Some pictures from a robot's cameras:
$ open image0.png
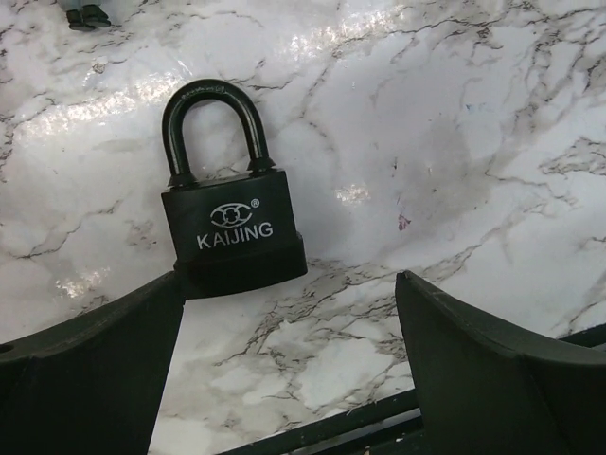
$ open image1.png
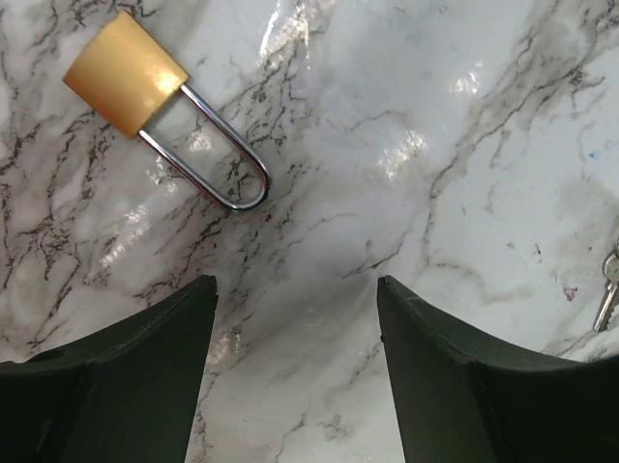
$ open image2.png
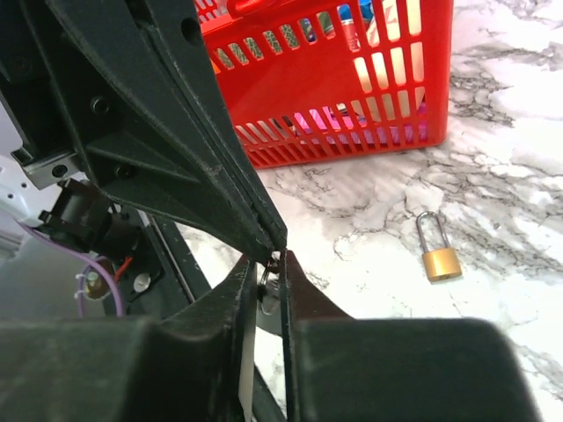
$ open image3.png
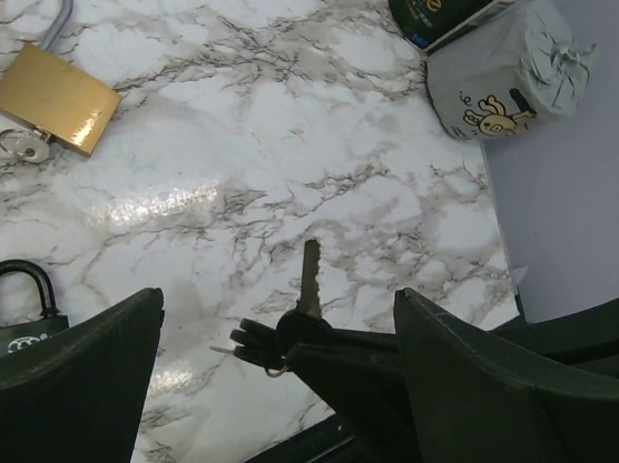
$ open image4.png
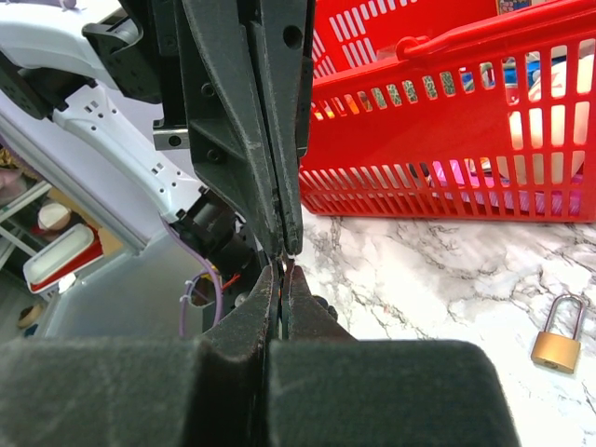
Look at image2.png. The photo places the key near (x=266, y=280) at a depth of 130 millimeters.
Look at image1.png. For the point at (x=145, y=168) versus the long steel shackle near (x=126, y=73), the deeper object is the point at (x=145, y=168).
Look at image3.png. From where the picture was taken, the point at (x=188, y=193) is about 342 millimeters away.
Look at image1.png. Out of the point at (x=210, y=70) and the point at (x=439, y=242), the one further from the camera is the point at (x=439, y=242).
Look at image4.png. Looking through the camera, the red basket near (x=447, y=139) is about 351 millimeters away.
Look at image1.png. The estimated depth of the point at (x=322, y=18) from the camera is 130 millimeters.
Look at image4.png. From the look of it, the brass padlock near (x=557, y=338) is 303 millimeters from the camera.
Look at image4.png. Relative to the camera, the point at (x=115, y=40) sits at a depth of 253 millimeters.
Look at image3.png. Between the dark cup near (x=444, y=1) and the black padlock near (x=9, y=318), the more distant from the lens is the dark cup.
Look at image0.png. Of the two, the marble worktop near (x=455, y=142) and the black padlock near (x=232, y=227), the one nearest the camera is the black padlock.
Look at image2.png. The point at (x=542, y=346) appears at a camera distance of 271 millimeters.
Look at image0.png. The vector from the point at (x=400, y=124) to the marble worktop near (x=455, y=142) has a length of 31 millimeters.
